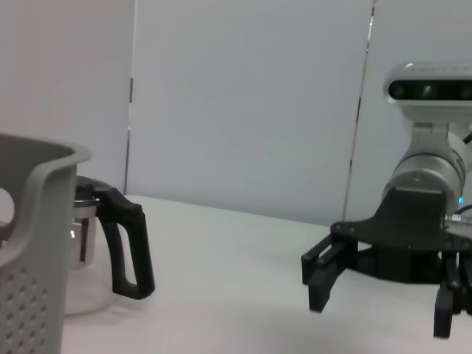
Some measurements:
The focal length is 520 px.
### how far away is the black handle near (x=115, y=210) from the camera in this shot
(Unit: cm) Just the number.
48.9

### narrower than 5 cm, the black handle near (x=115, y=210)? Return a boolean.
true

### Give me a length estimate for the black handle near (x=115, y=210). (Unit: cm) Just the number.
10.6

